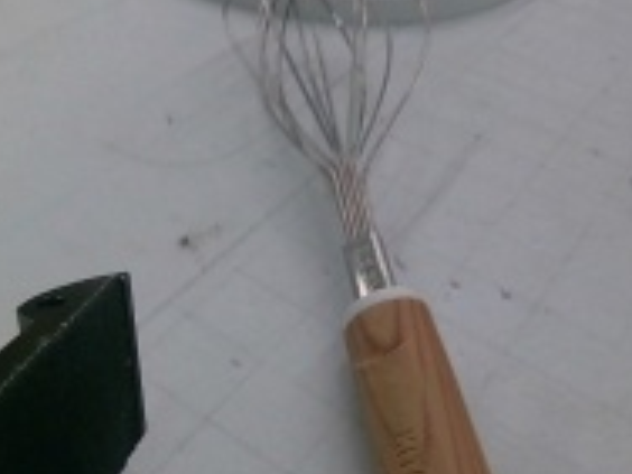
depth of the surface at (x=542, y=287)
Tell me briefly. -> About 202 millimeters from the camera.
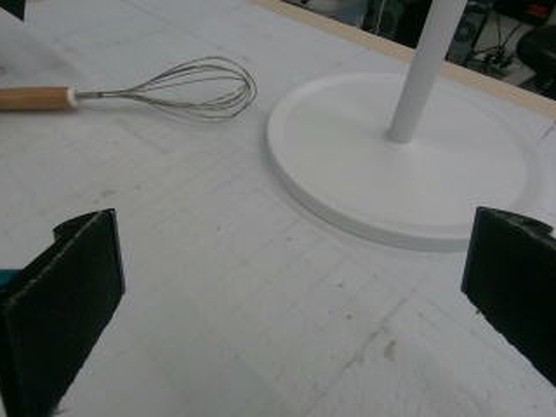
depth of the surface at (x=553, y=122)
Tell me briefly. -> About 351 millimeters from the camera.
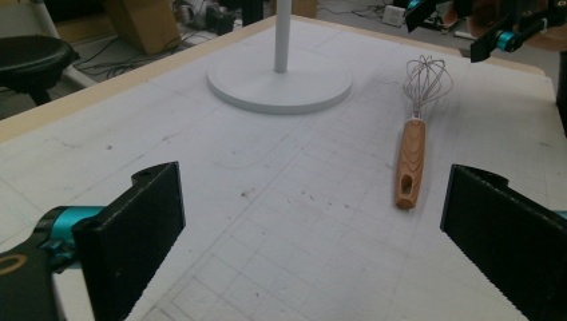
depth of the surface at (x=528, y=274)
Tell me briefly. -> About 66 millimeters from the camera.
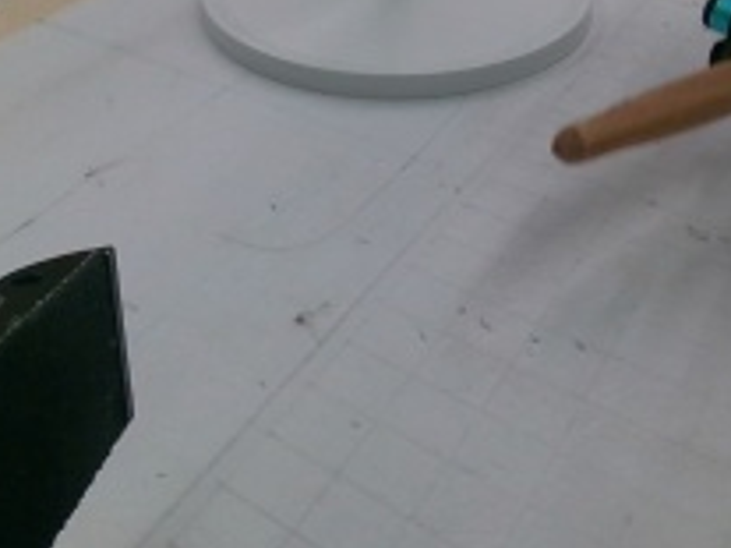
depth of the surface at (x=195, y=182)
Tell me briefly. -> About 307 millimeters from the camera.
